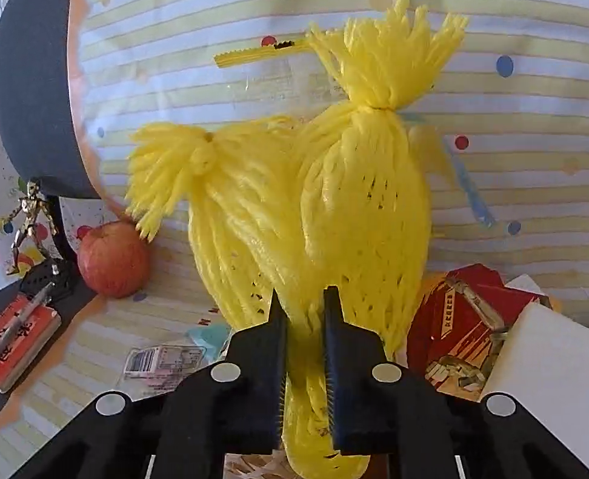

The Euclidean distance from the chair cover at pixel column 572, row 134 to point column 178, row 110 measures 29.0 cm.
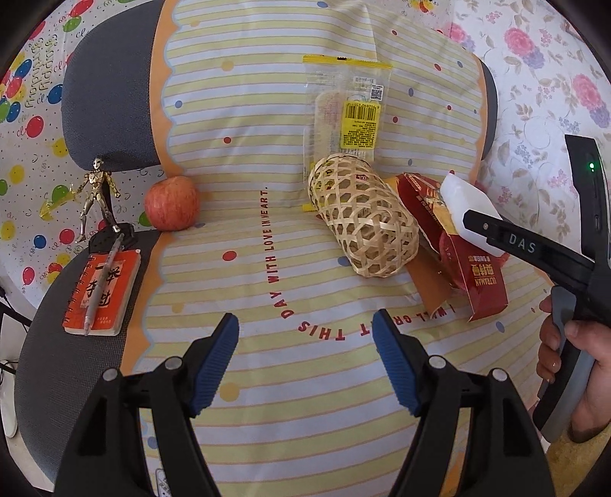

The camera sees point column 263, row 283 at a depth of 20.7 cm.
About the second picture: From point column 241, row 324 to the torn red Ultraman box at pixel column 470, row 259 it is 21.8 cm.
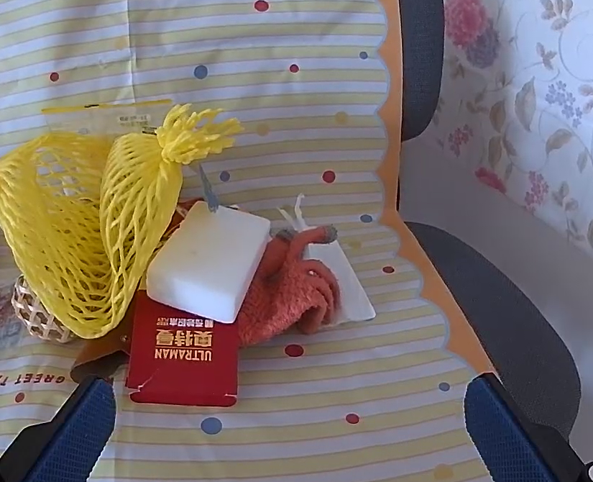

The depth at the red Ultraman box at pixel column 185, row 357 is 30.3 cm.
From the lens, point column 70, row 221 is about 29.5 cm away.
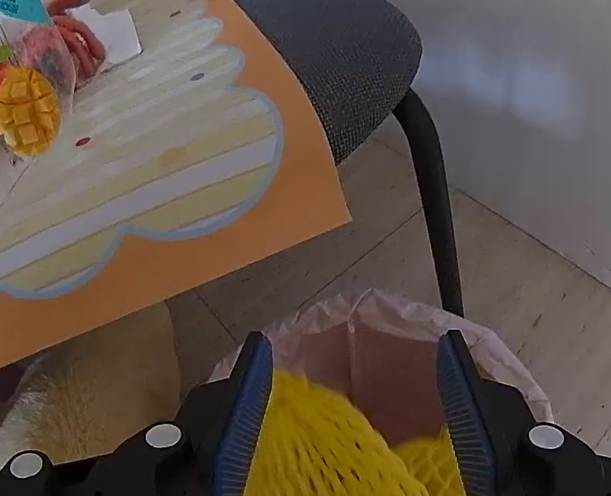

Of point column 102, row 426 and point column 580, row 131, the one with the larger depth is point column 580, row 131.
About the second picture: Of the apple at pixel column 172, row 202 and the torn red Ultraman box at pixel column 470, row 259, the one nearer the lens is the torn red Ultraman box.
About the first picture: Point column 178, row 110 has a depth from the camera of 25.2 cm.
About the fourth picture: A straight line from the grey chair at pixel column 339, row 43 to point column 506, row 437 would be 24.0 cm long.
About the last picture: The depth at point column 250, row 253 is 21.9 cm.
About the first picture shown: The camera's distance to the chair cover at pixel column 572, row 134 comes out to 20.4 cm.
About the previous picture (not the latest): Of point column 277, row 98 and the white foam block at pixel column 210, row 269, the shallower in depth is the white foam block at pixel column 210, row 269.
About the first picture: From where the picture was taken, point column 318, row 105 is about 22.3 cm away.
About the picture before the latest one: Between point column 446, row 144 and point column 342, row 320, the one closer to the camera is point column 342, row 320.
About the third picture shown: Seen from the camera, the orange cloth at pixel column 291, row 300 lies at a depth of 34.1 cm.
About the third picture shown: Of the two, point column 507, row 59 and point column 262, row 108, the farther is point column 507, row 59.
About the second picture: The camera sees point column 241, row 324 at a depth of 17.6 cm.
